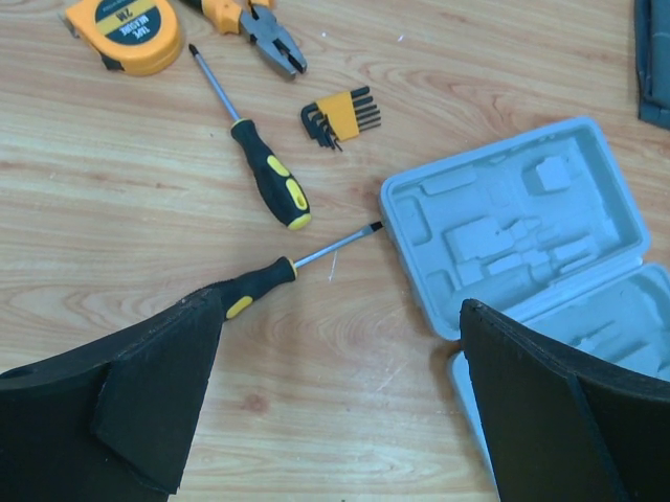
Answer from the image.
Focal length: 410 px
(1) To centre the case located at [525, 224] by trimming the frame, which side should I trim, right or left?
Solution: Left
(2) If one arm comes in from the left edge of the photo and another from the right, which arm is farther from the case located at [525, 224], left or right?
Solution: Left
